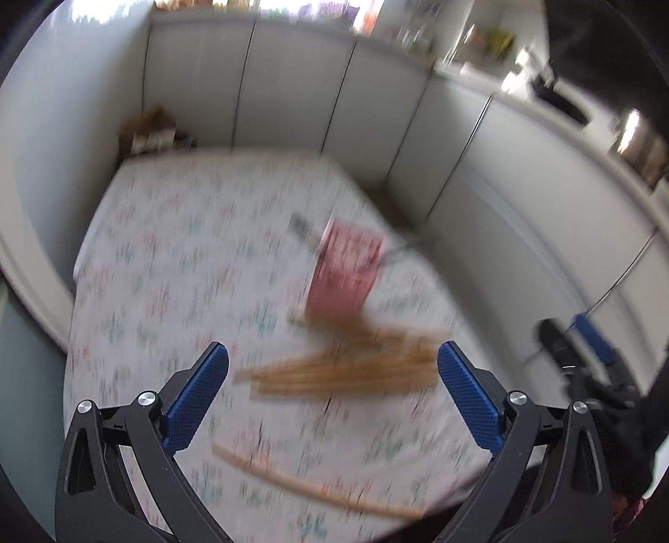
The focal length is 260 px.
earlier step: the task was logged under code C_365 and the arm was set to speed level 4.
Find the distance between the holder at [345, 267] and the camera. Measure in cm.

27.3 cm

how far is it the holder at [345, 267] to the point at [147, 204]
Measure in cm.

40.0 cm

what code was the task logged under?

the task was logged under code C_365.

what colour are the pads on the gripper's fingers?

blue

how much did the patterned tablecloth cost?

can't tell from the photo

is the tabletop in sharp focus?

no, it's blurry

